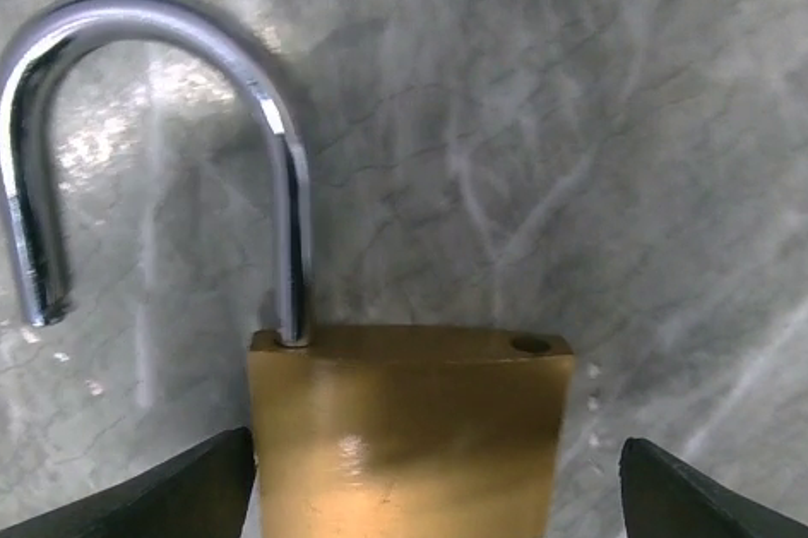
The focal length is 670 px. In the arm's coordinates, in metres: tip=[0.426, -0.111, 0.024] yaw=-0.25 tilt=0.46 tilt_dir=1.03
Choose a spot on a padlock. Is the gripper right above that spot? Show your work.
Padlock: at (406, 439)
Going straight down, the gripper lands at: (436, 450)
Gap right in the picture ≈ -0.007 m
Gap up in the picture ≈ 0.007 m
Picture right, in the arm's axes = (cos(yaw), sin(yaw)) = (cos(-0.25), sin(-0.25)) = (0.969, -0.247)
Picture up, in the arm's axes = (-sin(yaw), cos(yaw)) = (0.247, 0.969)
Move = gap right * picture right + gap up * picture up = -0.007 * (0.969, -0.247) + 0.007 * (0.247, 0.969) = (-0.005, 0.009) m
New position = tip + move = (0.426, -0.111) + (-0.005, 0.009) = (0.421, -0.102) m
Distance to move = sqrt((-0.005)^2 + 0.009^2) = 0.010 m
Lined up (within 0.02 m)? 0.010 < 0.02, so yes
